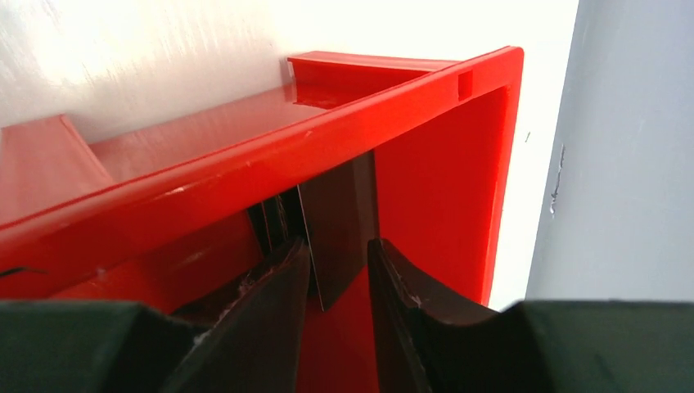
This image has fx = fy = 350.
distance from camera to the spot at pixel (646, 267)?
Roughly 16.0 inches.
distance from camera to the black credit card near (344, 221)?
Roughly 6.3 inches.
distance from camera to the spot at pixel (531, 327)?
Roughly 1.3 inches.
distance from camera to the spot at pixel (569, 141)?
Roughly 16.2 inches.
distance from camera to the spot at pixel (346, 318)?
Roughly 6.5 inches.
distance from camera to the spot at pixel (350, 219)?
Roughly 6.4 inches.
